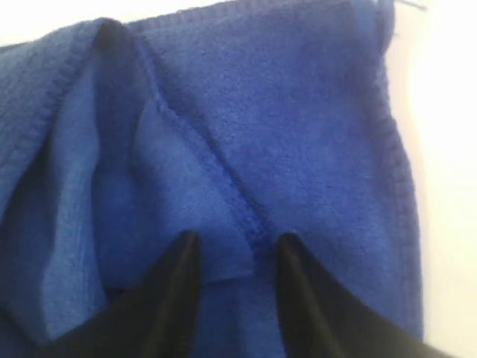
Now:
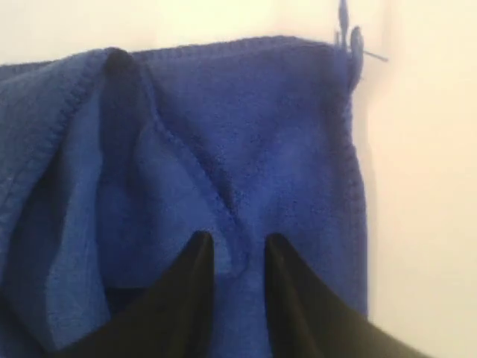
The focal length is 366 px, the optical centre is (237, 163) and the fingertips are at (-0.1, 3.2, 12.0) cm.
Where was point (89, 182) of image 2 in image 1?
[82, 173]
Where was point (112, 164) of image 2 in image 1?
[111, 150]
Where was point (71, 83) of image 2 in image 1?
[58, 60]
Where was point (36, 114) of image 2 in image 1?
[18, 98]
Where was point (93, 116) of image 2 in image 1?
[86, 98]
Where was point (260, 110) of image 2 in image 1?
[276, 79]
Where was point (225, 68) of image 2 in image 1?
[231, 32]
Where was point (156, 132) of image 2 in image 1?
[158, 113]
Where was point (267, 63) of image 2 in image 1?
[280, 24]
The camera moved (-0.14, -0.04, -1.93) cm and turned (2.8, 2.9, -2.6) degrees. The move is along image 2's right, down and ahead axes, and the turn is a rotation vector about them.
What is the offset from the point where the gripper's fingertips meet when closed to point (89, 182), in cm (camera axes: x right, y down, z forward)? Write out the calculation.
Same point in image 1: (82, 173)
Lens distortion: small
Without the rotation = (82, 173) rotated by (-2.8, -2.9, 2.6) degrees = (59, 184)
Shift in x = 59 - 89 = -30 px
Pixels from centre = 59 - 237 = -178 px
Depth = (focal length * move right - pixels from centre * move ahead) / shift = (366 * (-0.14) - (-178) * (-1.93)) / (-30) = (-51.24 - 343.54) / (-30) = -394.78 / (-30) = 13.2 cm
Right of the camera = (x - centre x) * depth / focal length = (89 - 237) * 13.2 / 366 = -5.3 cm
Down from the camera = (y - centre y) * depth / focal length = (182 - 163) * 13.2 / 366 = 0.7 cm
From the fingertips = (right, down, depth) - fingertips = (-5.3, 0.7, 13.2) - (-0.1, 3.2, 12.0) = (-5.2, -2.5, 1.2) cm
If I closed now, would that point be between the fingertips? no
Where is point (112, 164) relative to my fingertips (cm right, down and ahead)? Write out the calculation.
Same point in image 1: (111, 150)
Lens distortion: small
Without the rotation = (111, 150) rotated by (-2.8, -2.9, 2.6) degrees = (90, 162)
Shift in x = 90 - 112 = -22 px
Pixels from centre = 90 - 237 = -147 px
Depth = (focal length * move right - pixels from centre * move ahead) / shift = (366 * (-0.14) - (-147) * (-1.93)) / (-22) = (-51.24 - 283.71) / (-22) = -334.95 / (-22) = 15.2 cm
Right of the camera = (x - centre x) * depth / focal length = (112 - 237) * 15.2 / 366 = -5.2 cm
Down from the camera = (y - centre y) * depth / focal length = (164 - 163) * 15.2 / 366 = 0.0 cm
From the fingertips = (right, down, depth) - fingertips = (-5.2, 0.0, 15.2) - (-0.1, 3.2, 12.0) = (-5.1, -3.2, 3.2) cm
If I closed now, would that point be between the fingertips? no
